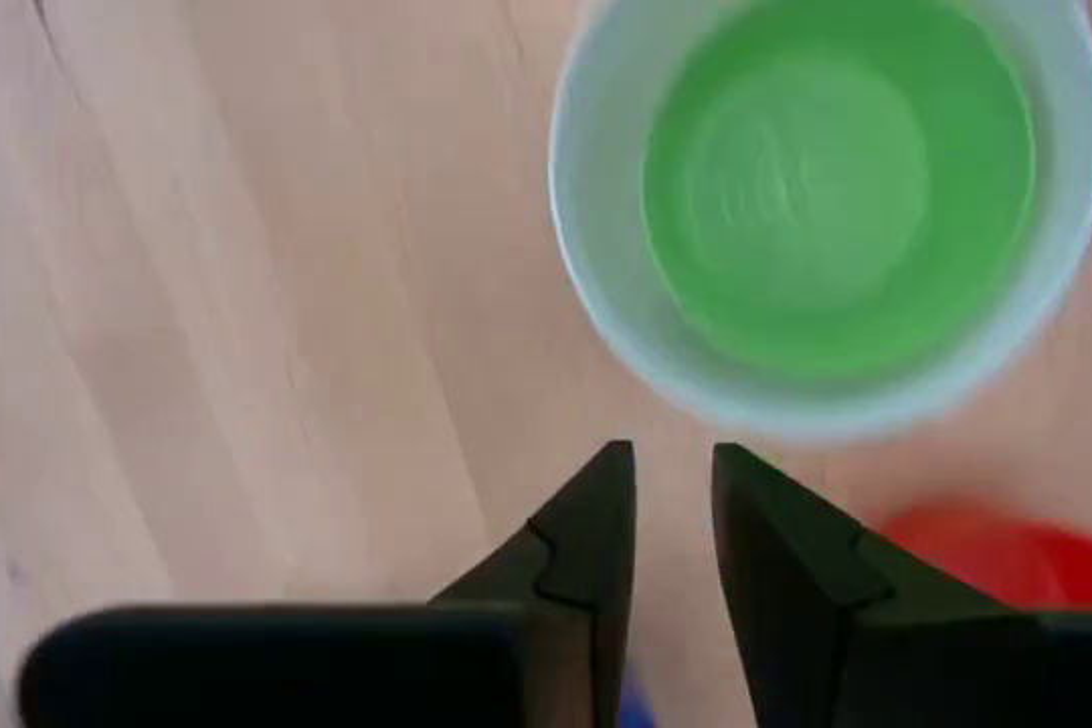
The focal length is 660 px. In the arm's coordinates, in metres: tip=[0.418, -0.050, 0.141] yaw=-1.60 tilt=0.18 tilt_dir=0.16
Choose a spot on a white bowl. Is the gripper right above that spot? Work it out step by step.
White bowl: pixel (621, 304)
Spot straight below the gripper: (667, 376)
Gap right in the picture ≈ -0.014 m
Gap up in the picture ≈ 0.022 m
Picture right, in the arm's axes = (cos(yaw), sin(yaw)) = (cos(-1.60), sin(-1.60)) = (-0.029, -1.000)
Picture up, in the arm's axes = (-sin(yaw), cos(yaw)) = (1.000, -0.029)
Move = gap right × picture right + gap up × picture up = -0.014 × (-0.029, -1.000) + 0.022 × (1.000, -0.029) = (0.022, 0.013) m
Target = tip + move = (0.418, -0.050) + (0.022, 0.013) = (0.440, -0.037) m
Length of the move = √(0.022² + 0.013²) = 0.026 m
Lined up (within 0.02 m)? 0.026 ≥ 0.02, so no
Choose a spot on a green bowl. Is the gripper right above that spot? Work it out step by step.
Green bowl: pixel (840, 180)
Spot straight below the gripper: (667, 376)
Gap right in the picture ≈ 0.062 m
Gap up in the picture ≈ 0.062 m
Picture right, in the arm's axes = (cos(yaw), sin(yaw)) = (cos(-1.60), sin(-1.60)) = (-0.029, -1.000)
Picture up, in the arm's axes = (-sin(yaw), cos(yaw)) = (1.000, -0.029)
Move = gap right × picture right + gap up × picture up = 0.062 × (-0.029, -1.000) + 0.062 × (1.000, -0.029) = (0.060, -0.064) m
Target = tip + move = (0.418, -0.050) + (0.060, -0.064) = (0.478, -0.114) m
Length of the move = √(0.060² + (-0.064)²) = 0.088 m
Lined up (within 0.02 m)? 0.088 ≥ 0.02, so no
